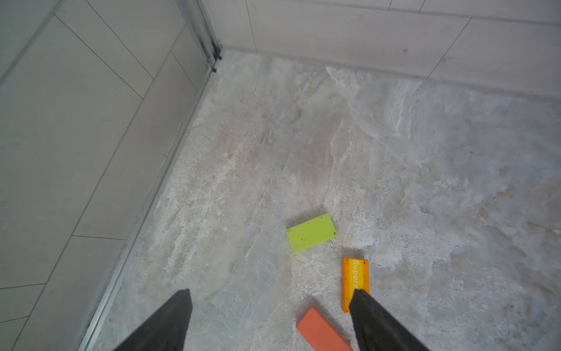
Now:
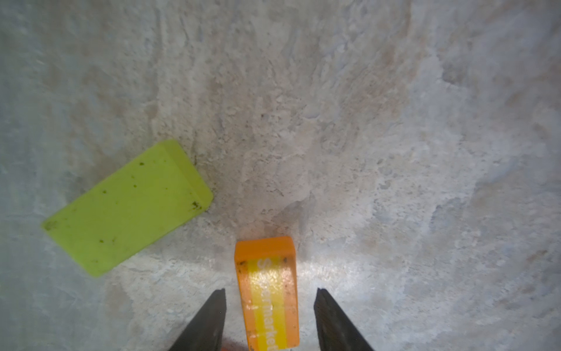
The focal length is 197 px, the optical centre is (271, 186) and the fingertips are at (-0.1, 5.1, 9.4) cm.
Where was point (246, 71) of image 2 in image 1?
[352, 199]
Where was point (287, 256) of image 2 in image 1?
[365, 262]
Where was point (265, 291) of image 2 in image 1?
[355, 277]
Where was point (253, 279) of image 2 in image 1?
[351, 268]
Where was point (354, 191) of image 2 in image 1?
[392, 246]
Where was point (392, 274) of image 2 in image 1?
[418, 296]
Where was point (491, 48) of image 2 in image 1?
[436, 204]
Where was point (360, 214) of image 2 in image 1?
[396, 257]
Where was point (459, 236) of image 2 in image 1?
[451, 281]
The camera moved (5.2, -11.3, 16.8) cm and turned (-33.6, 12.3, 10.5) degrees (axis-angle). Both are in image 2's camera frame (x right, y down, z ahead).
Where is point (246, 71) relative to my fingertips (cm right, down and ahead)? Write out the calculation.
Same point in image 1: (352, 199)
Lens distortion: small
With the camera's turn undone = (352, 199) rotated by (33.6, -12.3, -10.5) degrees = (304, 63)
Parallax in x = 304 - 246 = 58 px
Pixels from centre = 304 - 271 = 33 px
Depth = (focal length * move right - pixels from centre * move ahead) / parallax = (197 * 5.2 - 33 * 16.8) / 58 = (1024.4 - 554.4) / 58 = 470 / 58 = 8.1 cm
Right of the camera ≈ -1.0 cm
Down from the camera ≈ -4.4 cm
From the fingertips = (right, down, depth) - fingertips = (-1.0, -4.4, 8.1) - (-0.1, 5.1, 9.4) = (-0.9, -9.5, -1.3) cm
Between the fingers? no
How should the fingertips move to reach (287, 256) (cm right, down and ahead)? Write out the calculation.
Same point in image 1: (365, 262)
Lens distortion: small
With the camera's turn undone = (365, 262) rotated by (33.6, -12.3, -10.5) degrees = (316, 128)
Parallax in y = 128 - 256 = -128 px
Pixels from centre = 128 - 186 = -58 px
Depth = (focal length * move down - pixels from centre * move ahead) / parallax = (197 * (-11.3) - (-58) * 16.8) / (-128) = (-2226.1 - (-974.4)) / (-128) = -1251.7 / (-128) = 9.8 cm
Right of the camera ≈ 0.8 cm
Down from the camera ≈ 3.3 cm
From the fingertips = (right, down, depth) - fingertips = (0.8, 3.3, 9.8) - (-0.1, 5.1, 9.4) = (0.9, -1.8, 0.4) cm
Between the fingers? maybe
